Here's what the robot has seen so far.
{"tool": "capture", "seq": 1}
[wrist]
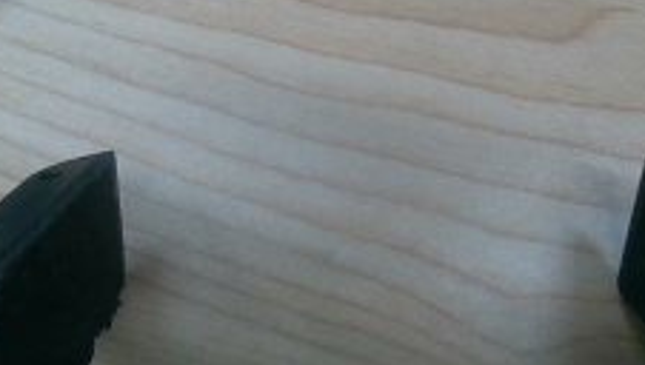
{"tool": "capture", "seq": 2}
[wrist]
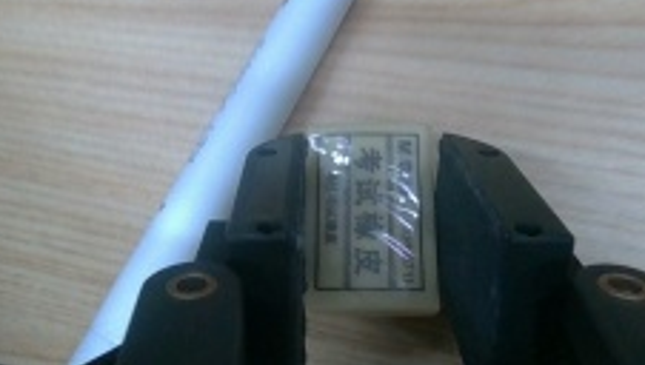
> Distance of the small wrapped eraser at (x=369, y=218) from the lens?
Looks like 3.6 inches.
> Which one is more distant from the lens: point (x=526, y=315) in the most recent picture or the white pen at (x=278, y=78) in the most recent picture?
I think the white pen at (x=278, y=78) in the most recent picture.
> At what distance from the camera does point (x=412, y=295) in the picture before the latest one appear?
Around 4.0 inches.
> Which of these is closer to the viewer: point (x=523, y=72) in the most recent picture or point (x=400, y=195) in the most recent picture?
Point (x=400, y=195) in the most recent picture is in front.
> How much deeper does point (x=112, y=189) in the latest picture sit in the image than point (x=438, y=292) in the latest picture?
Depth difference is 1.3 inches.
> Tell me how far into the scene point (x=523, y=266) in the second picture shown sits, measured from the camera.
That's 2.8 inches.
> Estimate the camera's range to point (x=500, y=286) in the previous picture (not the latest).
It's about 4.1 inches away.
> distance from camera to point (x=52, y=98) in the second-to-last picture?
The camera is 4.6 inches from point (x=52, y=98) in the second-to-last picture.
